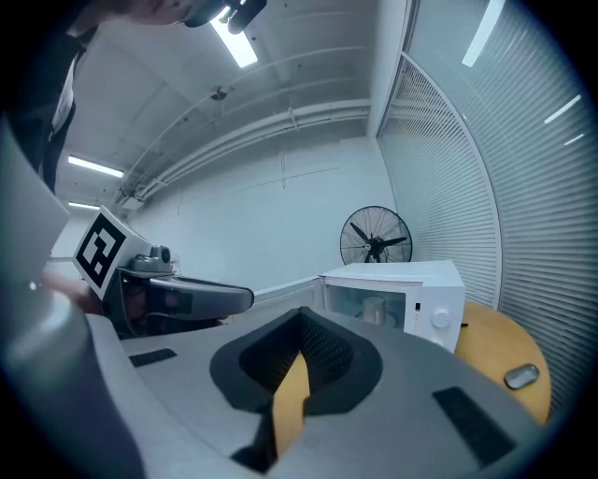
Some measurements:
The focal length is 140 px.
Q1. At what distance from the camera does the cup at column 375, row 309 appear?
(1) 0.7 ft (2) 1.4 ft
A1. 2

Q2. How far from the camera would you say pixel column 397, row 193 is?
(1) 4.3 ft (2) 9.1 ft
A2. 1

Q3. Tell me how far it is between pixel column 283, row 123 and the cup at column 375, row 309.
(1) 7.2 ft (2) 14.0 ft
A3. 1

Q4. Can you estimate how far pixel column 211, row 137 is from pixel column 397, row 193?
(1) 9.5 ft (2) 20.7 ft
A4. 1

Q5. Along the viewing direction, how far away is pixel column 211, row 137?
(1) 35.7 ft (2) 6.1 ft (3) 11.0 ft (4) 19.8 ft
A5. 2

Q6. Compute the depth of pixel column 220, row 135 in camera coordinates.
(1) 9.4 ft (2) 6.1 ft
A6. 2

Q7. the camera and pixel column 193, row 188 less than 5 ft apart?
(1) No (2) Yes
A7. 1

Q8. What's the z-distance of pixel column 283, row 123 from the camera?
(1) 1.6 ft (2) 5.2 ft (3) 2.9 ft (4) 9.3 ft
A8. 2

